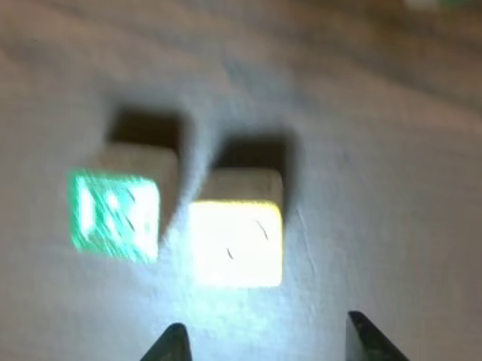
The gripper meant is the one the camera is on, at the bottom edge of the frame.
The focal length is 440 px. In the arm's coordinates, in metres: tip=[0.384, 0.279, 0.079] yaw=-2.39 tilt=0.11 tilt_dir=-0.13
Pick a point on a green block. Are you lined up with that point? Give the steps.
Green block: pixel (115, 199)
Where the gripper would land: (267, 242)
Gap right in the image: about -0.050 m
Gap up in the image: about 0.014 m
Image right, in the arm's axes = (cos(yaw), sin(yaw)) = (cos(-2.39), sin(-2.39)) = (-0.731, -0.683)
Image up, in the arm's axes = (-sin(yaw), cos(yaw)) = (0.683, -0.731)
Move = gap right * image right + gap up * image up = -0.050 * (-0.731, -0.683) + 0.014 * (0.683, -0.731) = (0.046, 0.024) m
Goal = tip + move = (0.384, 0.279) + (0.046, 0.024) = (0.430, 0.303) m
Distance to move = sqrt(0.046^2 + 0.024^2) = 0.052 m
Lined up (within 0.02 m)? 0.052 >= 0.02, so no
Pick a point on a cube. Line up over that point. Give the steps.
Cube: pixel (236, 213)
Where the gripper would land: (267, 242)
Gap right in the image: about -0.010 m
Gap up in the image: about 0.011 m
Image right, in the arm's axes = (cos(yaw), sin(yaw)) = (cos(-2.39), sin(-2.39)) = (-0.731, -0.683)
Image up, in the arm's axes = (-sin(yaw), cos(yaw)) = (0.683, -0.731)
Move = gap right * image right + gap up * image up = -0.010 * (-0.731, -0.683) + 0.011 * (0.683, -0.731) = (0.015, -0.001) m
Goal = tip + move = (0.384, 0.279) + (0.015, -0.001) = (0.399, 0.278) m
Distance to move = sqrt(0.015^2 + (-0.001)^2) = 0.015 m
Lined up to begin with (within 0.02 m)? 0.015 < 0.02, so yes
